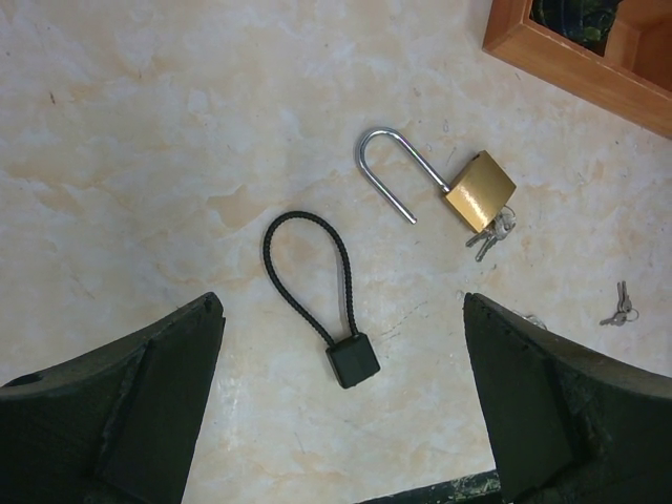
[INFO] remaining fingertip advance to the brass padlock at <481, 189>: 180 millimetres
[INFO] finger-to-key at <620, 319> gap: 389 millimetres
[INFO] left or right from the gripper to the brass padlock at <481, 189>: right
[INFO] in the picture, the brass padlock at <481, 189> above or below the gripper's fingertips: above
